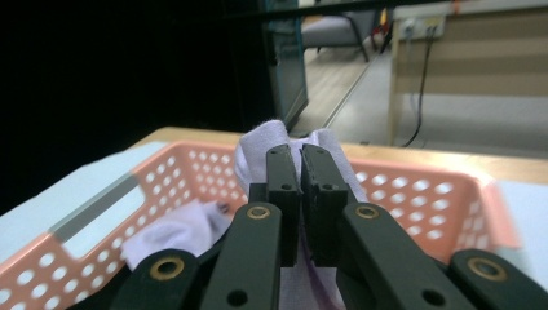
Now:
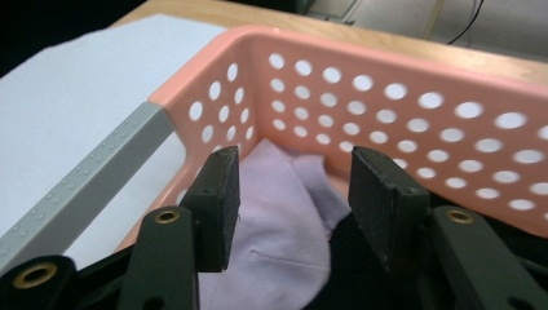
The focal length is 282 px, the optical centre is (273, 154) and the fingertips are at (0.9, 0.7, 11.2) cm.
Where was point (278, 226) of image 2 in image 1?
[183, 228]
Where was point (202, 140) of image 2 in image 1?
[154, 192]
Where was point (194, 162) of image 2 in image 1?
[149, 203]
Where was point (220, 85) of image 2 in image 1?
[164, 166]
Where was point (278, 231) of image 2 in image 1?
[183, 230]
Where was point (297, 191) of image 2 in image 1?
[200, 215]
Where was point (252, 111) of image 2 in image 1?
[187, 182]
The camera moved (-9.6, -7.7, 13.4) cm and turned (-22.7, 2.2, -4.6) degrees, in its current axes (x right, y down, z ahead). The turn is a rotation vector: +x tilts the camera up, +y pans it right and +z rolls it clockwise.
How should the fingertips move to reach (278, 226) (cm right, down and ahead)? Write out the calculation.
Match in image 1: (183, 228)
Lens distortion: small
Without the rotation = (183, 228) rotated by (22.7, -2.2, 4.6) degrees = (171, 107)
Shift in y = 107 - 226 = -119 px
Pixels from centre = 107 - 154 = -47 px
Depth = (focal length × move down - pixels from centre × move ahead) / shift = (282 × (-7.7) - (-47) × 13.4) / (-119) = (-2171.4 - (-629.8)) / (-119) = -1541.6 / (-119) = 13.0 cm
Right of the camera = (x - centre x) × depth / focal length = (278 - 273) × 13.0 / 282 = 0.2 cm
Down from the camera = (y - centre y) × depth / focal length = (226 - 154) × 13.0 / 282 = 3.3 cm
From the fingertips = (right, down, depth) - fingertips = (0.2, 3.3, 13.0) - (0.9, 0.7, 11.2) = (-0.7, 2.6, 1.8) cm
If I closed now, would that point be between the fingertips? no
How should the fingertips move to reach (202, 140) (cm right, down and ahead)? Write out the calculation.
Match in image 1: (154, 192)
Lens distortion: small
Without the rotation = (154, 192) rotated by (22.7, -2.2, 4.6) degrees = (139, 67)
Shift in y = 67 - 140 = -73 px
Pixels from centre = 67 - 154 = -87 px
Depth = (focal length × move down - pixels from centre × move ahead) / shift = (282 × (-7.7) - (-87) × 13.4) / (-73) = (-2171.4 - (-1165.8)) / (-73) = -1005.6 / (-73) = 13.8 cm
Right of the camera = (x - centre x) × depth / focal length = (202 - 273) × 13.8 / 282 = -3.5 cm
Down from the camera = (y - centre y) × depth / focal length = (140 - 154) × 13.8 / 282 = -0.7 cm
From the fingertips = (right, down, depth) - fingertips = (-3.5, -0.7, 13.8) - (0.9, 0.7, 11.2) = (-4.4, -1.4, 2.6) cm
If I closed now, would that point be between the fingertips? no
